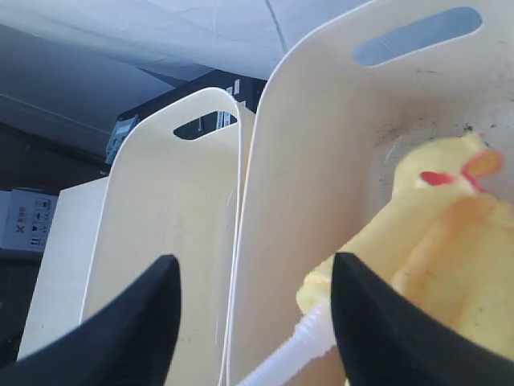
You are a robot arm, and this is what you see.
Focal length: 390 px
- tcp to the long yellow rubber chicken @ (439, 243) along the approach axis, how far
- 8.6 cm
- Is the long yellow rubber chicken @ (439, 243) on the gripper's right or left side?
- right
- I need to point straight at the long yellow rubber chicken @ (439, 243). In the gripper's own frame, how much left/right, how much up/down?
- right by 10.1 cm, then down by 3.7 cm
